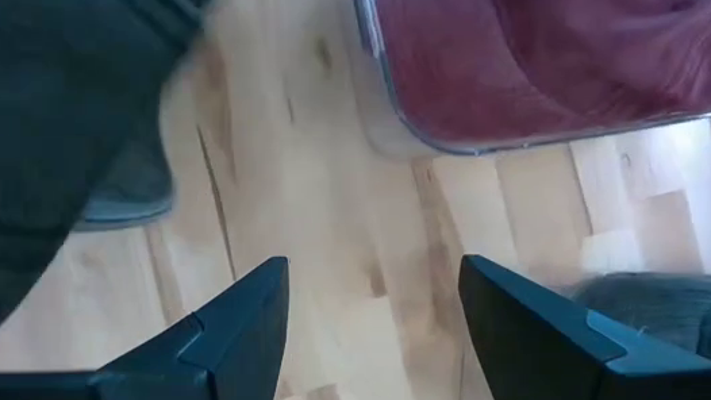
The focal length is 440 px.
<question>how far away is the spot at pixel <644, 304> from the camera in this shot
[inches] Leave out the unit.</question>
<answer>10.6</answer>
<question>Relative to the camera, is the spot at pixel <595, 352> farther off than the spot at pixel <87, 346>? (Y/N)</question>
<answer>N</answer>
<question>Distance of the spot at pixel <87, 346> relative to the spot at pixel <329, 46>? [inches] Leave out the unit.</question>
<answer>8.9</answer>
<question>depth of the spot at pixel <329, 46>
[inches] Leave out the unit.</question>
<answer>10.7</answer>
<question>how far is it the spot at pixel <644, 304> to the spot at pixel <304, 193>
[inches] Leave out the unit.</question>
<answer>8.5</answer>
